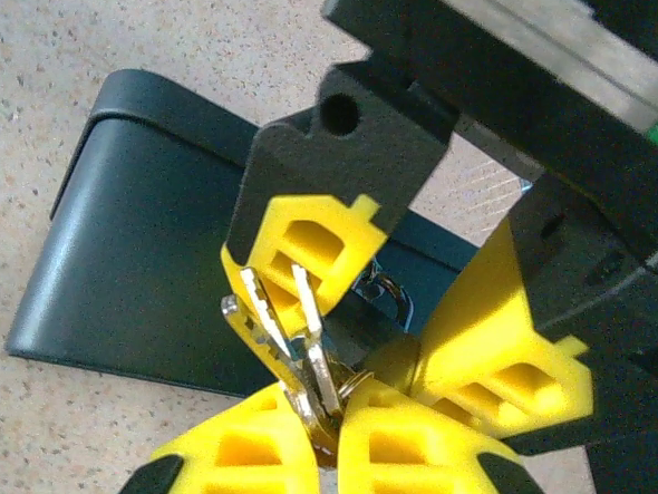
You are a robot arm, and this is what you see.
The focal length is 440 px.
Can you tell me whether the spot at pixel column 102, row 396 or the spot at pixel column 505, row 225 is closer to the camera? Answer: The spot at pixel column 505, row 225 is closest.
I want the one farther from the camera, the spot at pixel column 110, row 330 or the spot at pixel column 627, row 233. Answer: The spot at pixel column 110, row 330 is more distant.
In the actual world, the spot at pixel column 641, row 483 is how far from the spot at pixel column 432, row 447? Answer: It comes to 564 mm.
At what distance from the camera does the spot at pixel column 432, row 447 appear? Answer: About 67 mm.
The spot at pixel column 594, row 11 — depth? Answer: The depth is 47 mm.
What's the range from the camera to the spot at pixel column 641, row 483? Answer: It's roughly 473 mm from the lens.
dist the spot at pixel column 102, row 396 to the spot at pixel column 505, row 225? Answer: They're about 200 mm apart.
